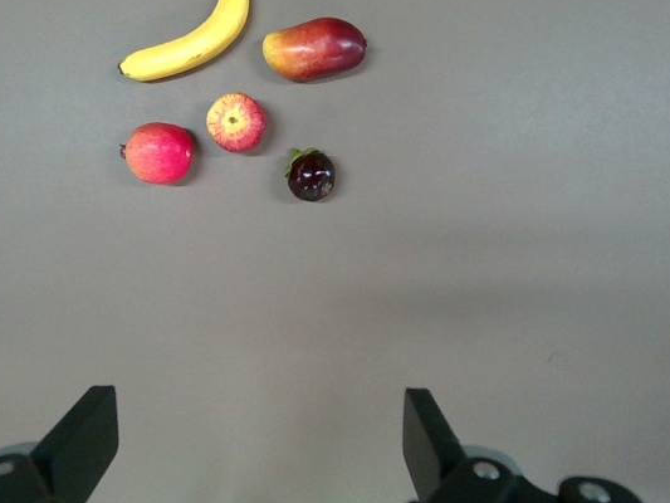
Question: If a vertical line through the gripper splits the frame and I delete the piece lacking the apple, is it the right or left piece that gets deleted?
Answer: Right

Question: If the gripper slid straight sideways into the apple, which side of the apple, as the camera sees it, would not take the hit, right or left?
Answer: Left

